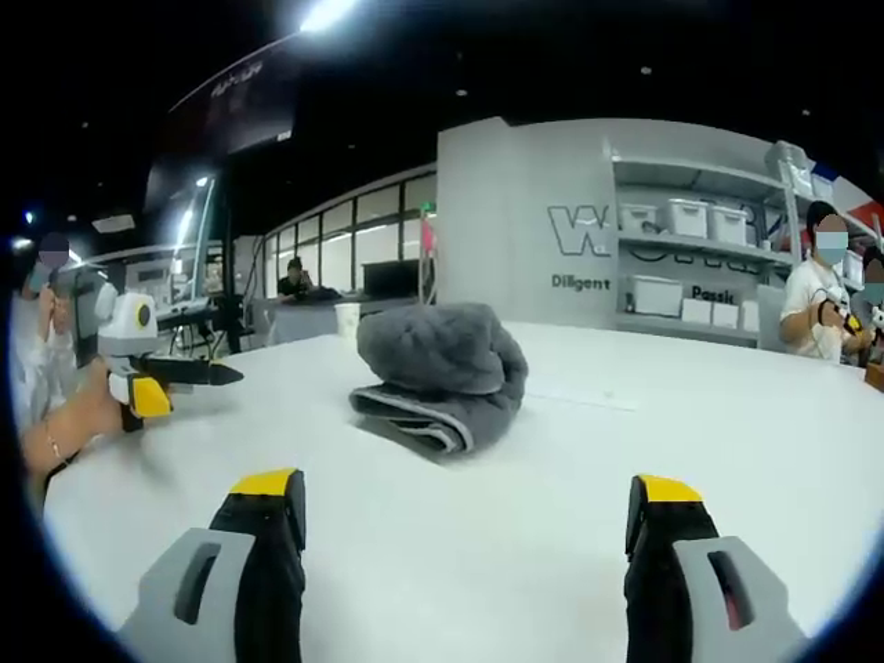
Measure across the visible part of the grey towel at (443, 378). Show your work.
Real size ≈ 13.7 cm
Endpoints: (381, 378), (525, 378)
Size in pixels = 525 - 381 = 144 px
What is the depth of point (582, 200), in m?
2.200
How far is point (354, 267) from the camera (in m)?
4.299
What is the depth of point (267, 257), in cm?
516.9
